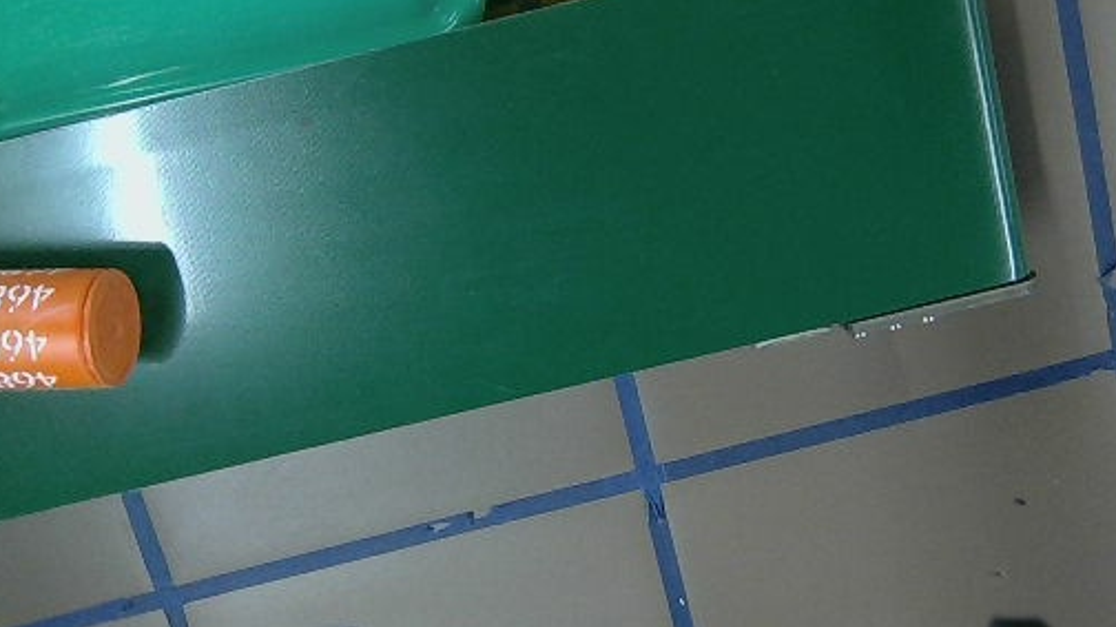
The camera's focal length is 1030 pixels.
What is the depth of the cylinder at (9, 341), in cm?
40.3
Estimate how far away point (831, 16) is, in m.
0.403
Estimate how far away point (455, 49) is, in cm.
40.0
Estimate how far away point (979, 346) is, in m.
0.501
